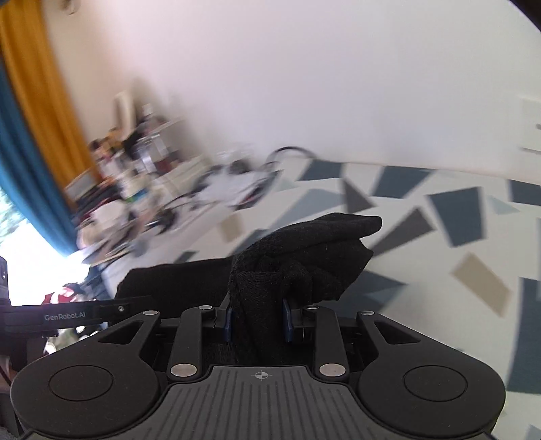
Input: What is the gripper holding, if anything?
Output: It is holding a piece of black cloth.
Input: Which one's nearer, the spot at (147,34) or the spot at (347,137)? Use a full sentence.
Output: Comparing how far the spot at (147,34) and the spot at (347,137) are from the camera, the nearer is the spot at (347,137).
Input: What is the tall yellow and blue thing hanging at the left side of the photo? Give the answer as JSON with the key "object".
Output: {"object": "curtain"}
Input: Calculate the distance from the spot at (329,168) to the spot at (440,217). (Unit: inches) Use a full sentence.
Output: From the spot at (329,168) to the spot at (440,217) it is 10.9 inches.
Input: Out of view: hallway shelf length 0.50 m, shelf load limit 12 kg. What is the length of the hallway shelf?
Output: 0.50 m
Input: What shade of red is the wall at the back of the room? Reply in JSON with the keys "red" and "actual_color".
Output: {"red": false, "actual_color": "white"}
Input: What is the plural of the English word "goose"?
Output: The plural of "goose" is "geese".
Input: What's the camera depth reading for the spot at (202,124) (inches)? Use a full sentence.
Output: The spot at (202,124) sits 29.2 inches from the camera.
Input: Looking at this photo, what's the depth of the spot at (440,217) (inches)? Use a full sentence.
Output: The distance between the camera and the spot at (440,217) comes out to 11.6 inches.
